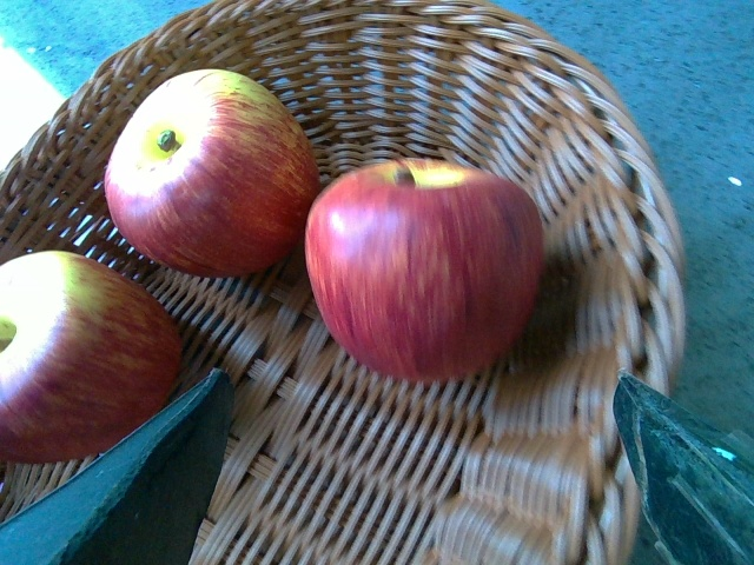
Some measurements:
Looking through the camera, the wicker basket at x=355, y=465 is about 174 mm away.
For the red apple at x=425, y=247, the width is 68 mm.
The camera sees the red apple at x=425, y=247 at a depth of 119 mm.
